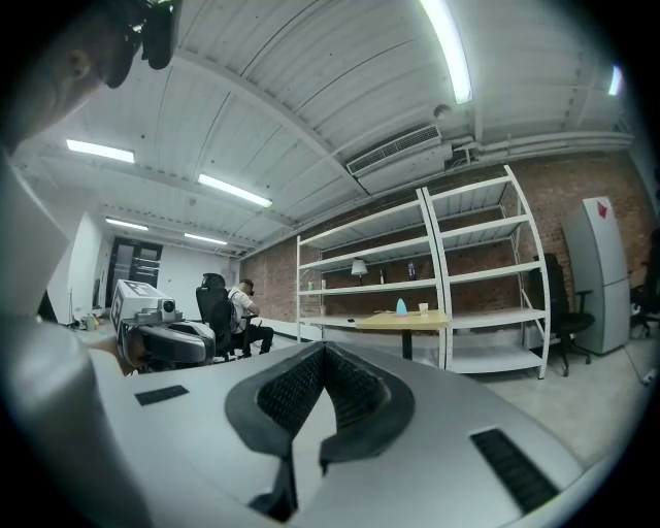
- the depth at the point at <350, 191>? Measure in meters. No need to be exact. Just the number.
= 2.8
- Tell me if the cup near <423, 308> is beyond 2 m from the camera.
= no
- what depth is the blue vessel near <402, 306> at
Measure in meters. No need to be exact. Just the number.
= 1.1
